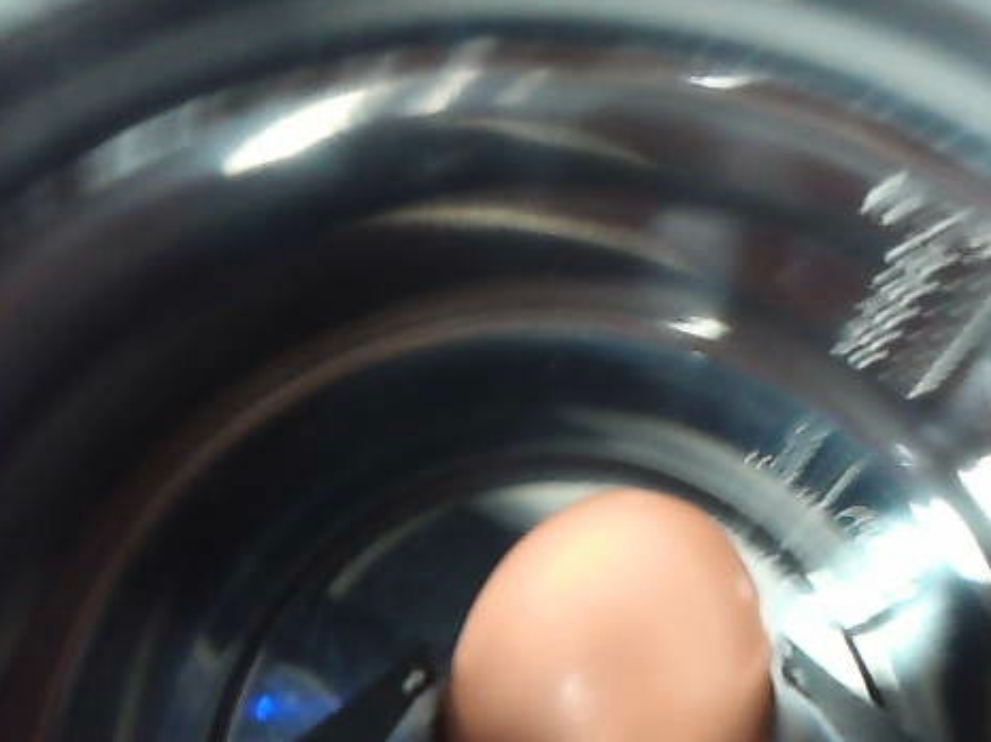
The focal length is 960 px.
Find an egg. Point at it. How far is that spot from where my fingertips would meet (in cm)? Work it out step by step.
Where the fingertips would meet: at (605, 668), depth ≈ 13.4 cm
Egg: at (611, 700), depth ≈ 10.3 cm
Ahead = object depth - fingertip depth = 10.3 - 13.4 = -3.1 cm
Right of the fingertips ≈ 0.1 cm
Down from the fingertips ≈ -0.3 cm
Distance = sqrt(ahead^2 + right^2 + down^2) = sqrt((-3.1)^2 + 0.1^2 + (-0.3)^2) = 3.1 cm
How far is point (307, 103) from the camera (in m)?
0.150
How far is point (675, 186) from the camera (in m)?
0.162
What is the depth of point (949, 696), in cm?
19.4
